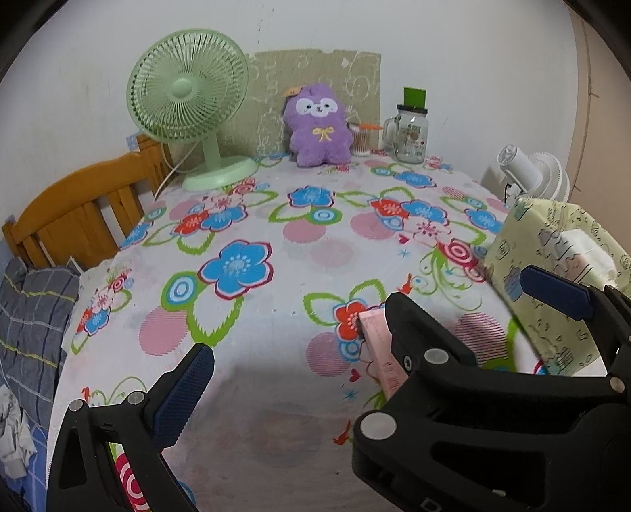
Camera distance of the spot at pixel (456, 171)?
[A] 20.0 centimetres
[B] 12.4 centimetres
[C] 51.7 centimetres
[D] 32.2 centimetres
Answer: C
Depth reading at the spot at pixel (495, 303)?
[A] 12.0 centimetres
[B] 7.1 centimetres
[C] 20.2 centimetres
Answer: C
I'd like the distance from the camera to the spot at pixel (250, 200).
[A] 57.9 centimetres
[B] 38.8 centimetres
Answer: B
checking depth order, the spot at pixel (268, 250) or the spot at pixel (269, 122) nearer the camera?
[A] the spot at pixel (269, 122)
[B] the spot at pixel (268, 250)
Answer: B
